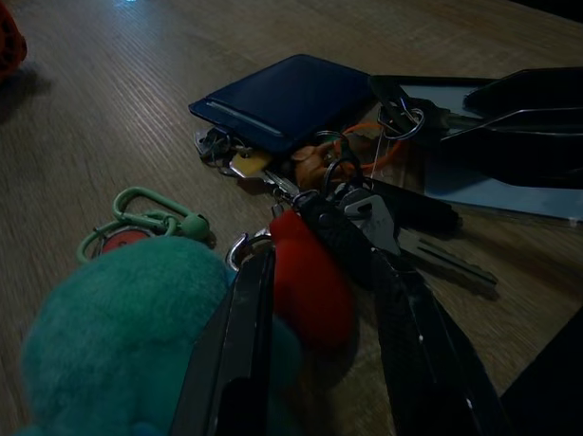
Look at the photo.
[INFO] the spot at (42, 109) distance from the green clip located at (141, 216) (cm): 15
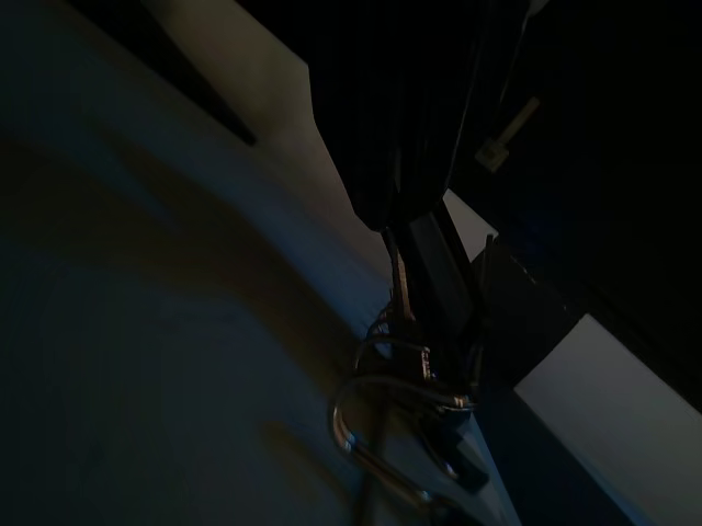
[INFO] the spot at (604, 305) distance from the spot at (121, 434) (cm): 89
